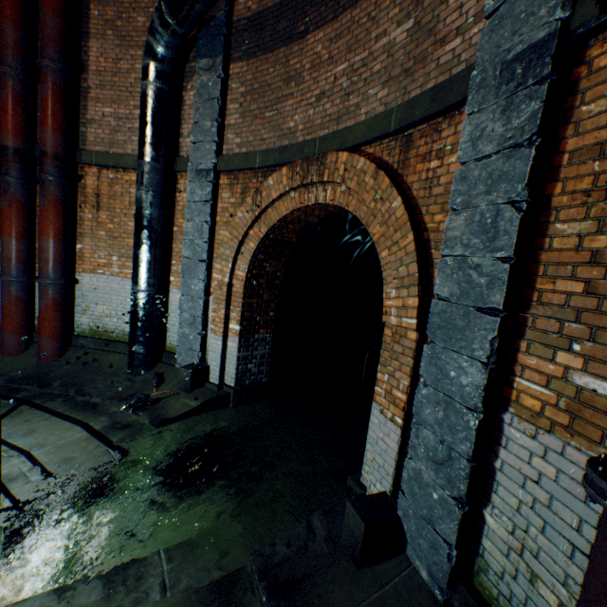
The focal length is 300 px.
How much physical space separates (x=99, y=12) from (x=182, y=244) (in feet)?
17.0

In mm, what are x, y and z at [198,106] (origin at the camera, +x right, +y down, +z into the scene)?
(-2068, -3883, 5988)

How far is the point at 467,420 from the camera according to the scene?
236 cm

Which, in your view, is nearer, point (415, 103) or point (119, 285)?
point (415, 103)

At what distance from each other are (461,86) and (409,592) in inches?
175

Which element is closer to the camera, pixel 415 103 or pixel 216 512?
pixel 415 103

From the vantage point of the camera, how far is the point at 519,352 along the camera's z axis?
221cm

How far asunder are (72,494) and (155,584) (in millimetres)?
1747

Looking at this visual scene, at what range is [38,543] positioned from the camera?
11.4 ft

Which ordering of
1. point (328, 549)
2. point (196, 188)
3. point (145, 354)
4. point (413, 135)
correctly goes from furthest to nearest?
point (145, 354) > point (196, 188) > point (413, 135) > point (328, 549)

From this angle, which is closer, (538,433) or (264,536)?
(538,433)

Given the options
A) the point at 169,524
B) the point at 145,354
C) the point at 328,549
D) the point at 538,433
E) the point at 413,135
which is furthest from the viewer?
the point at 145,354

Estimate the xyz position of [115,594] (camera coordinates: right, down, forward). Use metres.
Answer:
(-1.67, 2.58, 2.70)

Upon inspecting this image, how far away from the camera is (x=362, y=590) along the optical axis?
272 centimetres

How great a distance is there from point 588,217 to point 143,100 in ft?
23.5

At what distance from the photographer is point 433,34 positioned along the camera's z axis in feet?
10.4

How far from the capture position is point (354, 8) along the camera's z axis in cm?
417

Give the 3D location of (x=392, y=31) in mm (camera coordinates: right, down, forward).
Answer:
(1070, -3279, 3662)

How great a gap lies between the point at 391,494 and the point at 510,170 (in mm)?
3229

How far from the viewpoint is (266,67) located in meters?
5.40

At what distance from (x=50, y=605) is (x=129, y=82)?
8.53 m

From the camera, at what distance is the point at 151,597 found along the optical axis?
8.75 ft

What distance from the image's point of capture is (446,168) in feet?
9.71
